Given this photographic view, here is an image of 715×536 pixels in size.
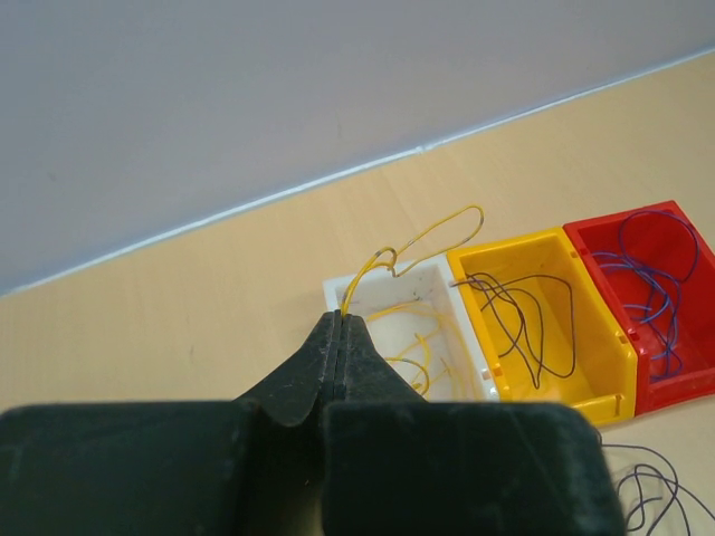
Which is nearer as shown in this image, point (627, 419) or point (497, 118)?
point (627, 419)

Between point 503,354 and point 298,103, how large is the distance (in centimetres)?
34.0

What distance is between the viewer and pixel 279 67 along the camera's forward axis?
1.399ft

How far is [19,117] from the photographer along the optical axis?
14.67 inches

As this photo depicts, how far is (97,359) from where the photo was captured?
18.47 inches

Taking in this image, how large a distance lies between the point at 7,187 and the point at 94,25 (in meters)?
0.19

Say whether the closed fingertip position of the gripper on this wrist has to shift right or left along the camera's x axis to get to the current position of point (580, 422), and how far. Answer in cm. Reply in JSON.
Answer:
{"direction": "right", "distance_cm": 2.3}

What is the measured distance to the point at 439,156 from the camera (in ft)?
1.91

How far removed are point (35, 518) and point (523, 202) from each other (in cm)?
56.5

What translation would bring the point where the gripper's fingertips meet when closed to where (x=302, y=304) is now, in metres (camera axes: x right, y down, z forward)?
(-0.059, 0.017, 0.337)

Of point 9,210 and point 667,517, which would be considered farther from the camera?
point 9,210

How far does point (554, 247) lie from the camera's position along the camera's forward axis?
1.400 ft

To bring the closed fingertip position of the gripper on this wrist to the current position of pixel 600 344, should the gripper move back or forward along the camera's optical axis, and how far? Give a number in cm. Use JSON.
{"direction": "forward", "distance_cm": 23.7}

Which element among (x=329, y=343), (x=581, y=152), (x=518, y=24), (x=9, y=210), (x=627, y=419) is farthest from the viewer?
(x=581, y=152)

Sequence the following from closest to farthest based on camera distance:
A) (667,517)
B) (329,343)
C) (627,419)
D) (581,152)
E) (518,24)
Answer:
(329,343)
(667,517)
(627,419)
(518,24)
(581,152)

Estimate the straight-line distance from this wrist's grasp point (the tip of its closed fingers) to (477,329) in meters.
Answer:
0.25

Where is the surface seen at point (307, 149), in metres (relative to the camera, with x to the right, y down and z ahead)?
(-0.064, -0.151, 0.527)

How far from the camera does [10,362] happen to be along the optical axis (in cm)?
47.3

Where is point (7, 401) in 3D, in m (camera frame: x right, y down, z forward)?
(-0.369, 0.133, 0.452)

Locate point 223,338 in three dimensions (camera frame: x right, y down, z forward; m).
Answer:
(-0.148, 0.070, 0.472)

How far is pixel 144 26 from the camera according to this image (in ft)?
1.15

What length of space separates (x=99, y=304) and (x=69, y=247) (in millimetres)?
79

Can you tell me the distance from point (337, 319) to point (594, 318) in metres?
0.33

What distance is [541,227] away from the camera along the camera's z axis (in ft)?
1.70

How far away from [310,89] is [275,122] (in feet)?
0.17

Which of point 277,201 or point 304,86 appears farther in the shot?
point 277,201

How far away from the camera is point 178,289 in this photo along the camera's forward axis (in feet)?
1.66
